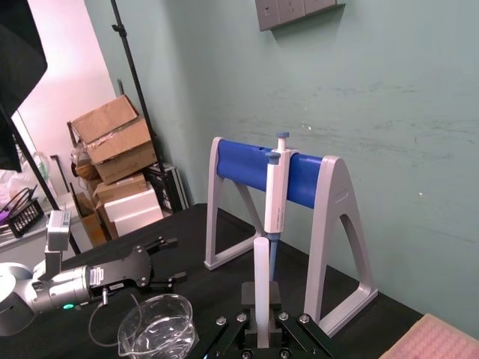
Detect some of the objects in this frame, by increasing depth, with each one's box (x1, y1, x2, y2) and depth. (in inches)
1. blue pipette stand: [204, 138, 377, 337]; 14.4 in
2. clear glass beaker: [118, 294, 198, 359]; 16.0 in
3. black light stand: [111, 0, 165, 174]; 39.6 in
4. black softbox: [0, 0, 47, 171]; 41.2 in
5. black plastic basket: [7, 199, 43, 238]; 46.8 in
6. cardboard box: [72, 95, 138, 144]; 66.7 in
7. white box: [105, 184, 159, 222]; 69.2 in
8. cardboard box: [86, 117, 150, 164]; 70.7 in
9. cardboard box: [94, 174, 147, 203]; 70.9 in
10. cardboard box: [96, 201, 118, 240]; 70.9 in
11. white box: [115, 205, 163, 236]; 71.3 in
12. cardboard box: [95, 141, 156, 185]; 72.3 in
13. cardboard box: [82, 213, 106, 247]; 85.6 in

